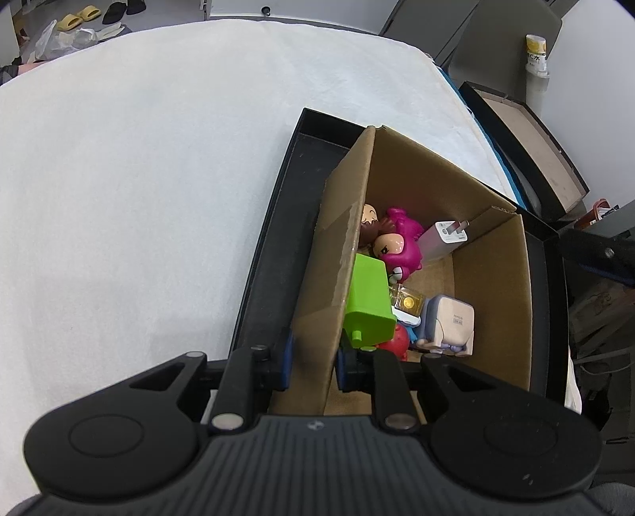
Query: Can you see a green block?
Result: Yes
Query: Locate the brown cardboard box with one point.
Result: 496,285
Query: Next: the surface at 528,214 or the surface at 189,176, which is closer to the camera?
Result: The surface at 189,176
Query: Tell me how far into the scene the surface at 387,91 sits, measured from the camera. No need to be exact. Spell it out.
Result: Three hundred forty-one millimetres
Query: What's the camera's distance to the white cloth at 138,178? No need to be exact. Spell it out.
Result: Two hundred five millimetres
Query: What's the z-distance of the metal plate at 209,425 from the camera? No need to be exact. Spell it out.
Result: No metal plate in view
